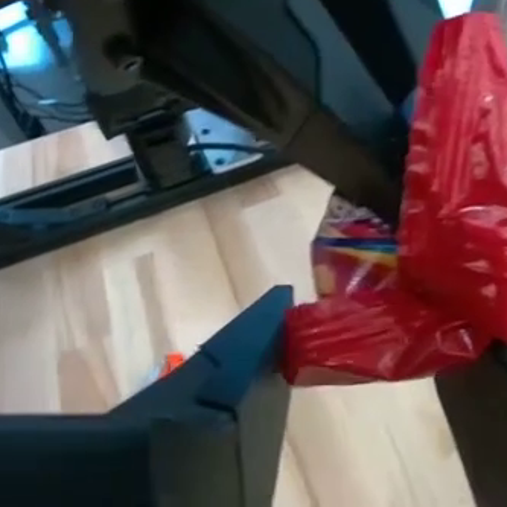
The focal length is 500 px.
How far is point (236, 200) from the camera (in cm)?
47.2
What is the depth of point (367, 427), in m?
0.320
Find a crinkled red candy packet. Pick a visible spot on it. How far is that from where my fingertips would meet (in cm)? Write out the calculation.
Where the fingertips would meet: at (374, 314), depth ≈ 10.9 cm
Crinkled red candy packet: at (422, 291), depth ≈ 7.8 cm
Forward = object depth - fingertip depth = 7.8 - 10.9 = -3.1 cm
Right of the fingertips ≈ 0.5 cm
Down from the fingertips ≈ -0.9 cm
Distance = √(forward² + right² + down²) = √((-3.1)² + 0.5² + (-0.9)²) = 3.3 cm
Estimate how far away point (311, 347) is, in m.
0.084
